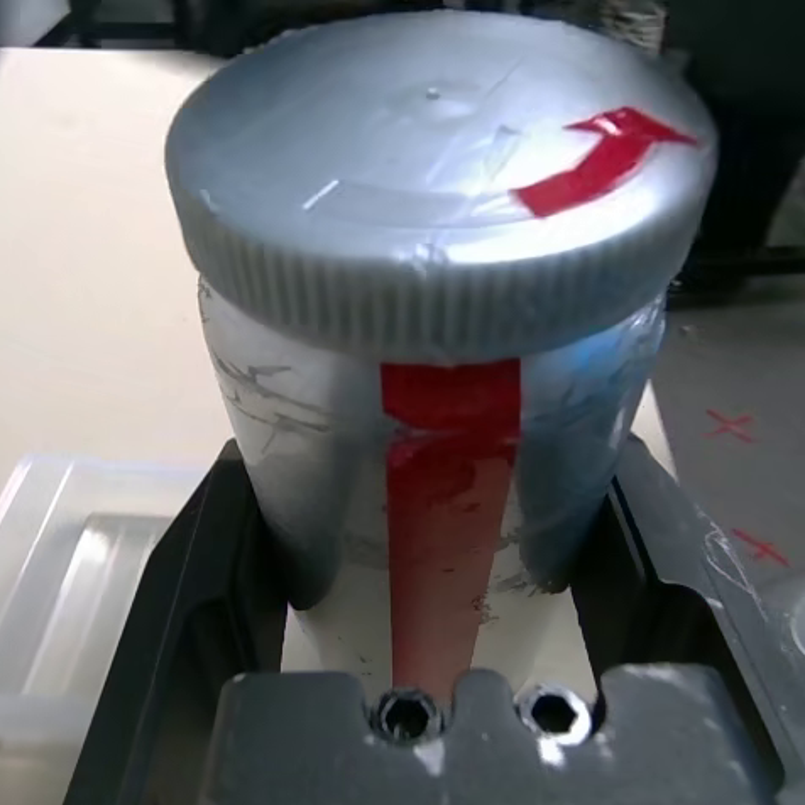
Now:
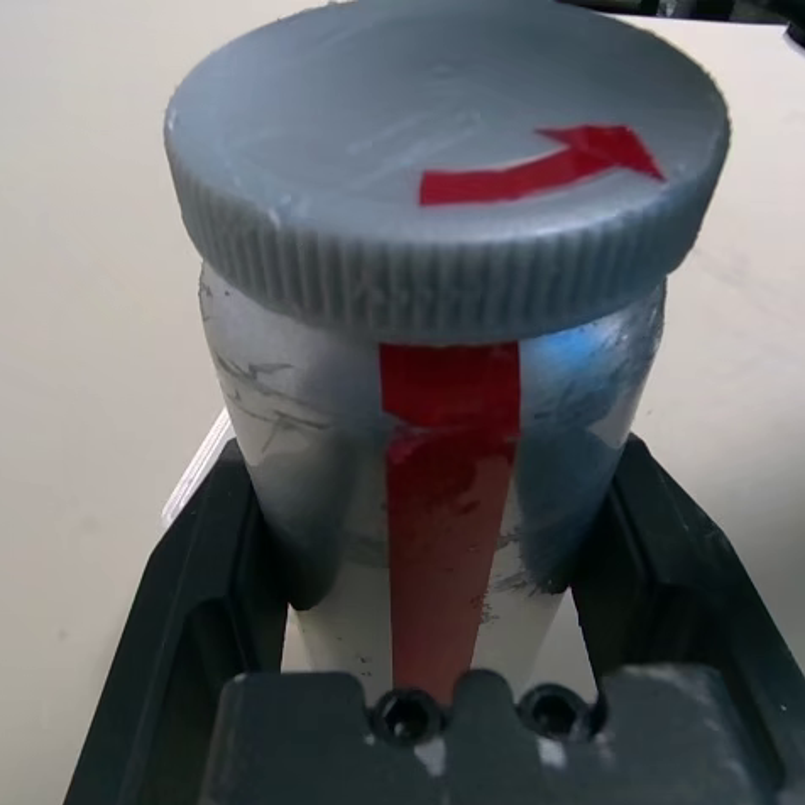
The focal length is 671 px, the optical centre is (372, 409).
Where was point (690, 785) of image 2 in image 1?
on the gripper
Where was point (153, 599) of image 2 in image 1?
on the gripper
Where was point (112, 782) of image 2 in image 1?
on the gripper
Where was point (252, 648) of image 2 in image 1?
on the gripper
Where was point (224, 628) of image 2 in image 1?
on the gripper
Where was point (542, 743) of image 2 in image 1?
on the gripper
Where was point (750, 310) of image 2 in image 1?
hidden
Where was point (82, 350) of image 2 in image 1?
out of view
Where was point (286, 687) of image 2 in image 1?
on the gripper
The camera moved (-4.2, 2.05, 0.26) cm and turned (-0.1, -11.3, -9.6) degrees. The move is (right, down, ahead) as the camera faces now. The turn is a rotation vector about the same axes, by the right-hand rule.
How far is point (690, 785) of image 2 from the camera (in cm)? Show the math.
In image 1: it moves with the camera, so can't triangulate
Estimated depth ≈ 5.4 cm
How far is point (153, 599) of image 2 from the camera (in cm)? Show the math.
In image 1: it moves with the camera, so can't triangulate
Estimated depth ≈ 8.0 cm
